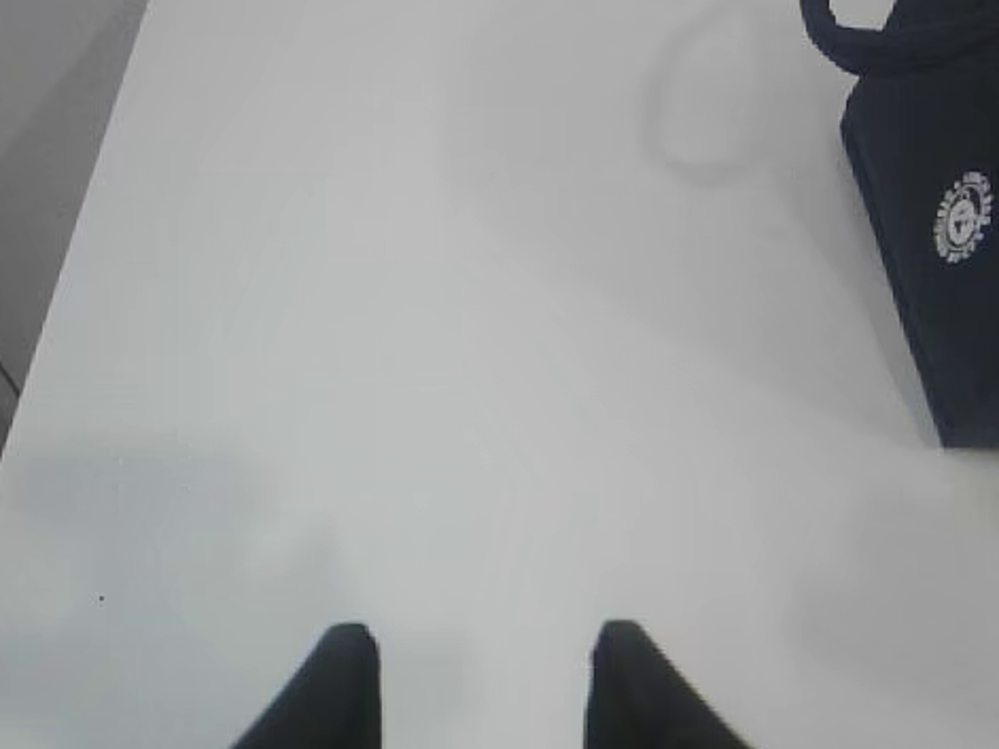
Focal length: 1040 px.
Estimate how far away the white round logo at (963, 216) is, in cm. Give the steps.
Actual size ≈ 3.3 cm
Opposite edges: (943, 257), (985, 174)
Size in pixels = sqrt((985 - 943)^2 + (257 - 174)^2) = 93 px
Distance from the camera = focal length * actual size / size in pixels = 1040 * 3.3 / 93 = 36.9 cm
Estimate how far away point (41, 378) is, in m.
0.423
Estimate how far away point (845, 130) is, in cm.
46.7
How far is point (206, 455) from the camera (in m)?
0.395
